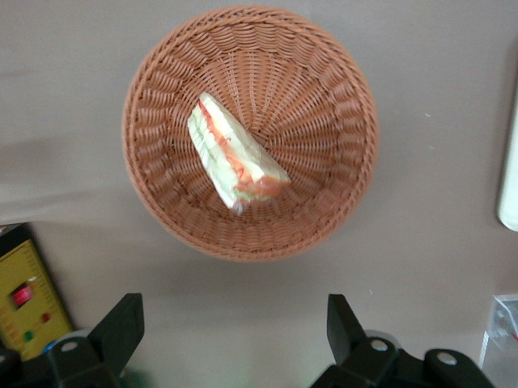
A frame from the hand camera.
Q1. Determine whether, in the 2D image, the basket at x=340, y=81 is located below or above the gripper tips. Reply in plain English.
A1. The basket at x=340, y=81 appears above the gripper tips in the 2D image.

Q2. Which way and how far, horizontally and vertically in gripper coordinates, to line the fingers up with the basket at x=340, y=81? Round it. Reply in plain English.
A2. The gripper should go 10 centimetres right and 15 centimetres up.

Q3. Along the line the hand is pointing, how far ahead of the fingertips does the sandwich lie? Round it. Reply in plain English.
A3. About 16 centimetres, forward only.

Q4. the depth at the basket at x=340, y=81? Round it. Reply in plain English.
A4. The basket sits about 35 centimetres away.

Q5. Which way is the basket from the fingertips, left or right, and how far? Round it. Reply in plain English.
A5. 10 centimetres right to line up with the basket.

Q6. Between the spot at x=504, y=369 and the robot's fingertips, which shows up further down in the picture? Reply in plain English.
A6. In the picture, the spot at x=504, y=369 appears further down.

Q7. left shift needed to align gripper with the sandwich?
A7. yep

